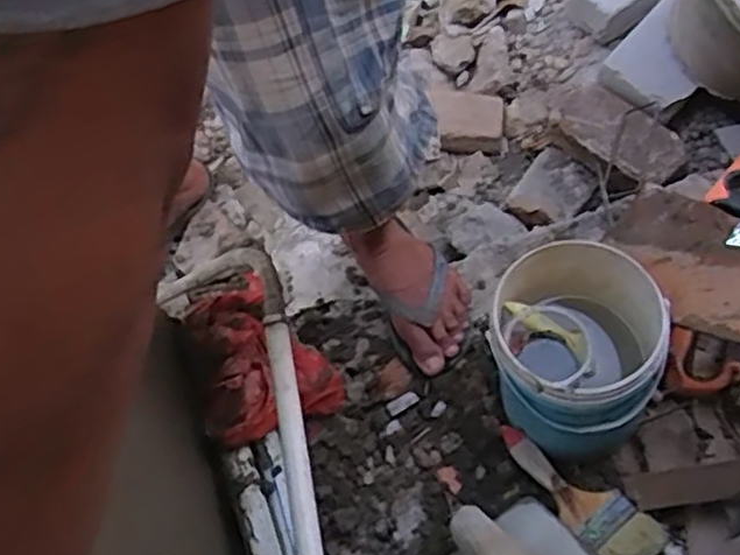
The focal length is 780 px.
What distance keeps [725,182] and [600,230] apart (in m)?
0.192

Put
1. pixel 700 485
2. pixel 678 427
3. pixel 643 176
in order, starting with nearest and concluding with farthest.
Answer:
pixel 700 485
pixel 678 427
pixel 643 176

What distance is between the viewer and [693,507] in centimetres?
84.4

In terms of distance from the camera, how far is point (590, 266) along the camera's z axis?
837mm

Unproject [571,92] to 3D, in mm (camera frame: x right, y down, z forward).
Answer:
(315, -288, 1170)

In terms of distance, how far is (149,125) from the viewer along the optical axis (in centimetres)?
20.7

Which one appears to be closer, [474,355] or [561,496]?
[561,496]

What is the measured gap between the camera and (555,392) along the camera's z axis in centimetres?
75.0

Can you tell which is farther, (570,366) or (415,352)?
(415,352)

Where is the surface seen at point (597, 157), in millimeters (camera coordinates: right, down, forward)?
(329, -172, 1090)

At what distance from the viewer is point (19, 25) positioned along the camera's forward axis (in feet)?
0.570

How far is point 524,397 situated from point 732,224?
38.8 centimetres

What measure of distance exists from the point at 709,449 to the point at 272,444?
49.4 centimetres

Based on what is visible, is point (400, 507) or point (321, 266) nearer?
point (400, 507)

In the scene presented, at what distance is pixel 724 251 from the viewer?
79.9 cm

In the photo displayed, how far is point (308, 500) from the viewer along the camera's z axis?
0.695 m

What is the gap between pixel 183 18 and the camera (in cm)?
20.0

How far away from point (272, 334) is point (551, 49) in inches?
27.75

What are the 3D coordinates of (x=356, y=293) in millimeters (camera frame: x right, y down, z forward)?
(-17, 20, 1111)

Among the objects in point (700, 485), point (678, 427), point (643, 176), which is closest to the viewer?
point (700, 485)

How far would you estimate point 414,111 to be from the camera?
0.640 m

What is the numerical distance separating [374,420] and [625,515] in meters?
0.301

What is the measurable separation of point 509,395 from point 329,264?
1.090 ft
